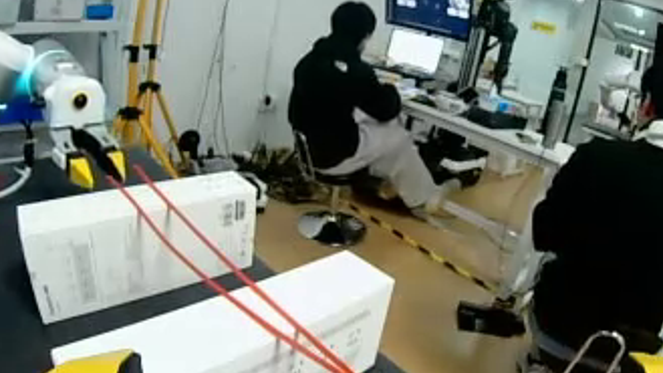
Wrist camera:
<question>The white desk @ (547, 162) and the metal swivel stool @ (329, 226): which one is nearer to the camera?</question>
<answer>The white desk</answer>
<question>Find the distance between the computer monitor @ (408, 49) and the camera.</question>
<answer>~261.6 cm</answer>
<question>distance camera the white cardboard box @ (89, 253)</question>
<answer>~34.2 cm</answer>
